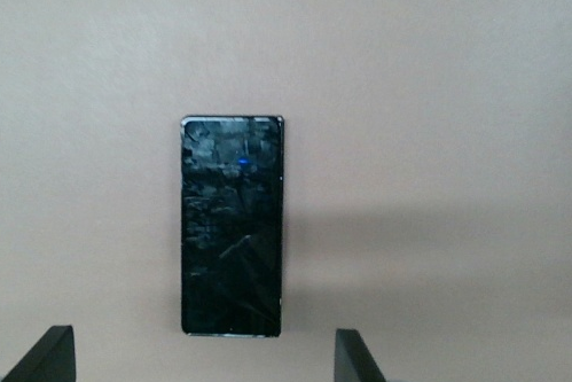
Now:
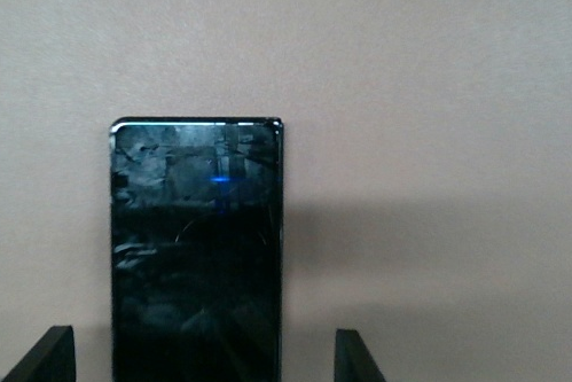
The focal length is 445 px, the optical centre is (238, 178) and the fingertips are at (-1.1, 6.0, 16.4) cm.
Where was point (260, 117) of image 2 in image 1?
[271, 115]
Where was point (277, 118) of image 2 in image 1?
[280, 116]
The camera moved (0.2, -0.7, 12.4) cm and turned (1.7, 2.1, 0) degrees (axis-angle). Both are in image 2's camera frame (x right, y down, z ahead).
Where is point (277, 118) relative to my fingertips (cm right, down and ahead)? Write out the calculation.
In image 1: (280, 116)
Lens distortion: small, but the point shifts too little to triangulate reliably
Depth by eye: about 18.2 cm
Right of the camera = (x - centre x) * depth / focal length = (277 - 238) * 18.2 / 445 = 1.6 cm
Down from the camera = (y - centre y) * depth / focal length = (118 - 178) * 18.2 / 445 = -2.5 cm
Offset = (right, down, depth) - fingertips = (1.6, -2.5, 18.2) - (-1.1, 6.0, 16.4) = (2.7, -8.5, 1.8) cm
Would the fingertips close on that exact spot? no
